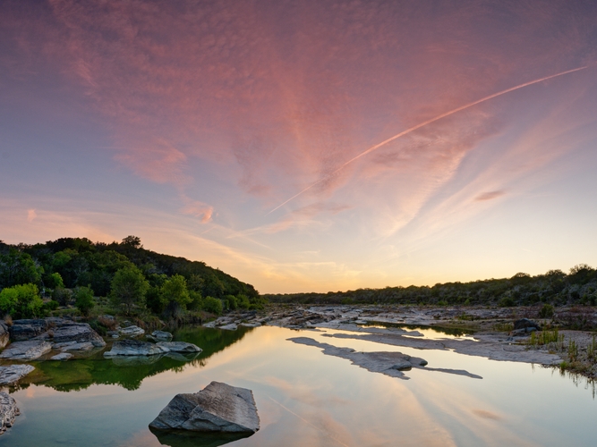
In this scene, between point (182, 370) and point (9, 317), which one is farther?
point (9, 317)

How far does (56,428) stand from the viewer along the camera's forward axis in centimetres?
1527

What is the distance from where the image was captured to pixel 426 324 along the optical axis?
66834 mm

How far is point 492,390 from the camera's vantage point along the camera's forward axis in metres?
23.7

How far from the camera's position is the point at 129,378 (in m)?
25.7

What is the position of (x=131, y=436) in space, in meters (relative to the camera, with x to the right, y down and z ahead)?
(-6.62, 8.43, 14.90)

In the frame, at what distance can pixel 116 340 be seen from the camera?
4319 centimetres

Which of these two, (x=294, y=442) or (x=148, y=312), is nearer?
(x=294, y=442)

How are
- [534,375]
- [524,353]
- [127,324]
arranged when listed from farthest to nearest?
[127,324], [524,353], [534,375]

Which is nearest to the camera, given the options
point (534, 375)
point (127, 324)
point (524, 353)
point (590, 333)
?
point (534, 375)

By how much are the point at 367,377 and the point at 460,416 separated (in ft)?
26.4

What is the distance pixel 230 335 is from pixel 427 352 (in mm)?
26393

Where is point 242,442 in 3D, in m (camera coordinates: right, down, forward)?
(-2.19, 8.28, 14.82)

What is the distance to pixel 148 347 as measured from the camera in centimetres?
3599

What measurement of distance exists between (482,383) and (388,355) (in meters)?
8.04

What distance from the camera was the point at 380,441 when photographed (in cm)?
1578

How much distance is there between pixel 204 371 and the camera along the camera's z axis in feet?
95.0

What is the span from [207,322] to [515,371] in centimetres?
5503

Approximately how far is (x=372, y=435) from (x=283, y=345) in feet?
90.7

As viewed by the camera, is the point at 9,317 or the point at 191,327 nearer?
the point at 9,317

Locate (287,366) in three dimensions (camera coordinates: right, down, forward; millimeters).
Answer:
(-987, 11053, 30544)

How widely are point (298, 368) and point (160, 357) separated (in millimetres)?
13516

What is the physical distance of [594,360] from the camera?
29.0 meters
